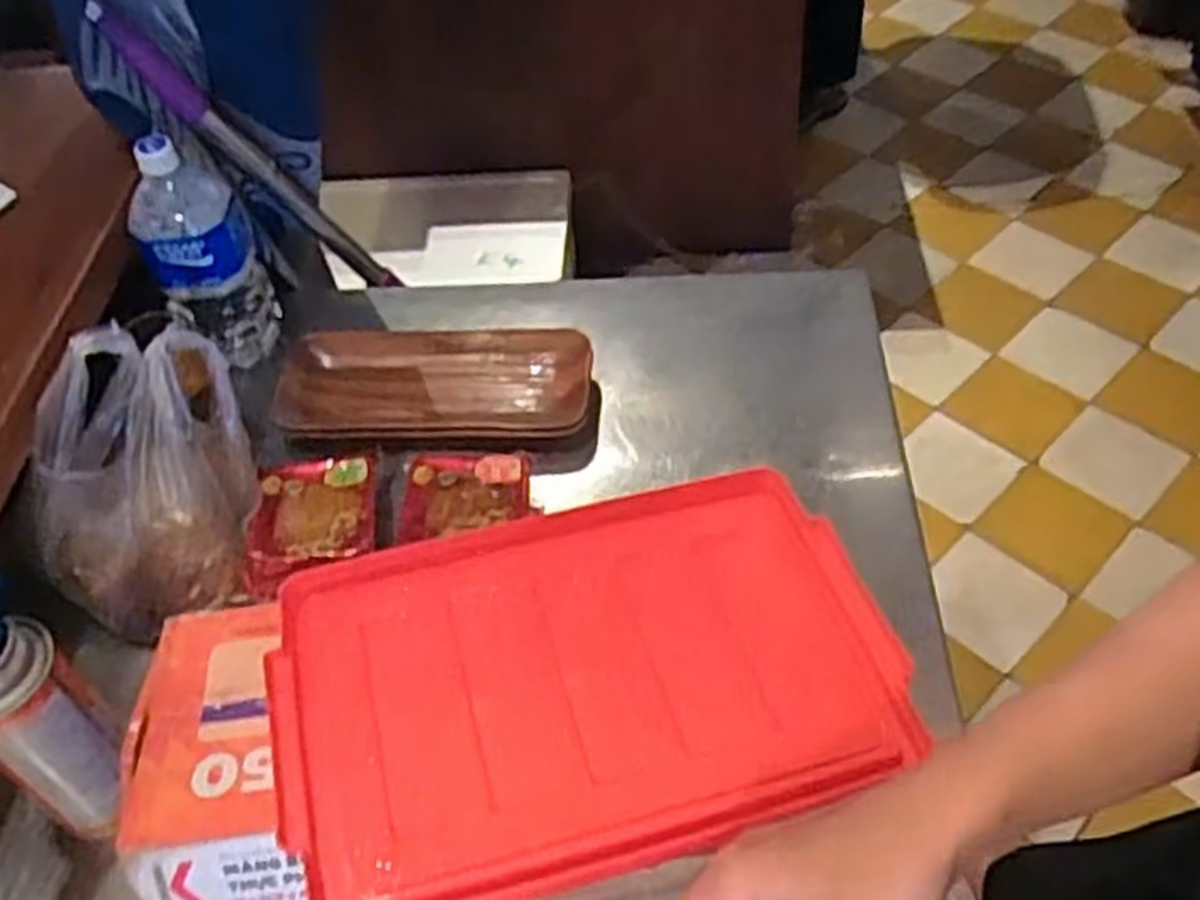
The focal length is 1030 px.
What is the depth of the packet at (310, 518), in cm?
79.0
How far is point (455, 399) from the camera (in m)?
0.876
